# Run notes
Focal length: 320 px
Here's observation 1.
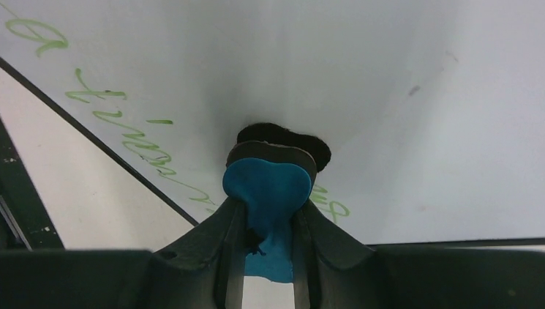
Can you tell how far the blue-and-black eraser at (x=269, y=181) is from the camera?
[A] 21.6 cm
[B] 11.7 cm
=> B
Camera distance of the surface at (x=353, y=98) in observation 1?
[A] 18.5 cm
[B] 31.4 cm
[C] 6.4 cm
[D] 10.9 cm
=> D
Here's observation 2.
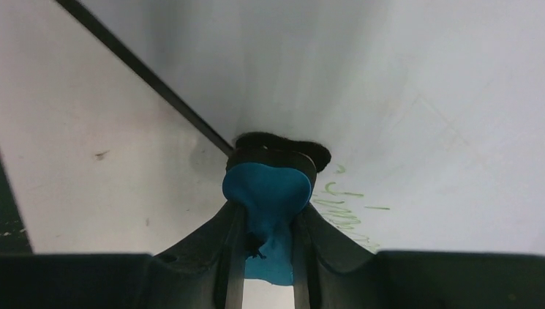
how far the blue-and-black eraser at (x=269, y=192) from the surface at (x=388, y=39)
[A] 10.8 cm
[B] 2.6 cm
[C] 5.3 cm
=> A
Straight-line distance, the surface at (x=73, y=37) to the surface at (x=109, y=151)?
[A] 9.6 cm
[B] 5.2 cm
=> B
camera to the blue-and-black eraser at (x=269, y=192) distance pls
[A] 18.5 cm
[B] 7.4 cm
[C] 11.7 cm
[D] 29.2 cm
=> C
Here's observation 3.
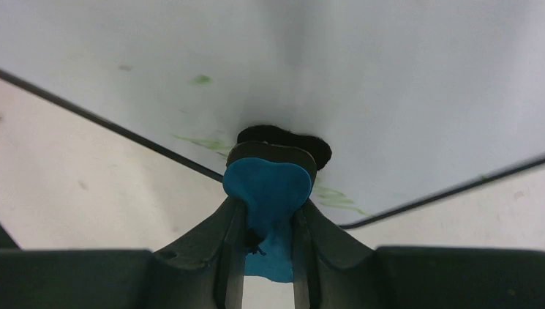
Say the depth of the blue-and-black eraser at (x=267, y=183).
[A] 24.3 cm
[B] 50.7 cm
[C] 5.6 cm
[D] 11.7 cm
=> D
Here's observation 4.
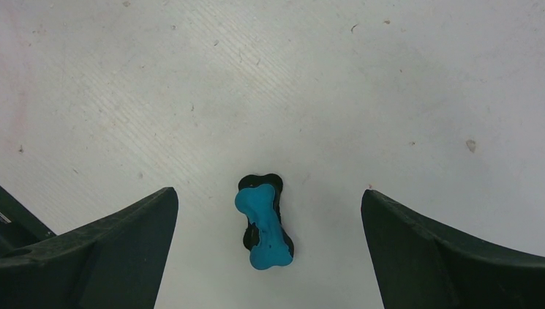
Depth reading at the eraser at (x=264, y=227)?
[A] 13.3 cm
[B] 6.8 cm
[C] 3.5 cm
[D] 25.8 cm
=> D
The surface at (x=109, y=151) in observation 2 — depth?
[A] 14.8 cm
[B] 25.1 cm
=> A
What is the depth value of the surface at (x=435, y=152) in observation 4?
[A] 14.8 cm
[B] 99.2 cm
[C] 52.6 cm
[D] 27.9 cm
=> D
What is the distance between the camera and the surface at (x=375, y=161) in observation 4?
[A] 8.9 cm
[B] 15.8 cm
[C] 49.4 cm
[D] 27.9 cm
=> D
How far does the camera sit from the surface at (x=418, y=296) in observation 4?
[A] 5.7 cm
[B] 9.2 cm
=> B
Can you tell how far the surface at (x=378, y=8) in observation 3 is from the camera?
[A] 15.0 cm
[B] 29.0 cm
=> A
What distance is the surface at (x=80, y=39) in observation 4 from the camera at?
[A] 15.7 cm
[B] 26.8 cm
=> B
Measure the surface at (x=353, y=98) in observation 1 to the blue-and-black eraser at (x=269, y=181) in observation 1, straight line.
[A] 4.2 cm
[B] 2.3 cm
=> A
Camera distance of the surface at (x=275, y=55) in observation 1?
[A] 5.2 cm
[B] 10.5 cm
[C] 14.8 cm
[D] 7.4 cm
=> B
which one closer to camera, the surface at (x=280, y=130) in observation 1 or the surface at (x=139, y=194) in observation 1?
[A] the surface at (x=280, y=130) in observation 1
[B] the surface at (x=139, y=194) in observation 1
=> A
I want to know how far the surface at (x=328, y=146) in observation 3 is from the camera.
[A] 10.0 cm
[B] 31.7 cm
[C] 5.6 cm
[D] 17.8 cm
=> D
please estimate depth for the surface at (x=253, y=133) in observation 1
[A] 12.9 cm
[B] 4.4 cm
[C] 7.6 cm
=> A
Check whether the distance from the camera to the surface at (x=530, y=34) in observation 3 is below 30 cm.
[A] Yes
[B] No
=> A
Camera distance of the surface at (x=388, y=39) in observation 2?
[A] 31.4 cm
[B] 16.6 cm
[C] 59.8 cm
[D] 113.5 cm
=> B
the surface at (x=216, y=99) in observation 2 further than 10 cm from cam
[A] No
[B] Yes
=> B
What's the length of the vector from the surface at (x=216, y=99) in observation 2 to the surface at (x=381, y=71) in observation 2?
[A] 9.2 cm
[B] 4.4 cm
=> A
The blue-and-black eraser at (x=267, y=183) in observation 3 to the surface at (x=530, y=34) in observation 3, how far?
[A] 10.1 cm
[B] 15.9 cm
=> B
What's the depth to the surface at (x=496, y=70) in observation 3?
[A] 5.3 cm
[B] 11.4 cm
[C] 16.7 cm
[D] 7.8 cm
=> C
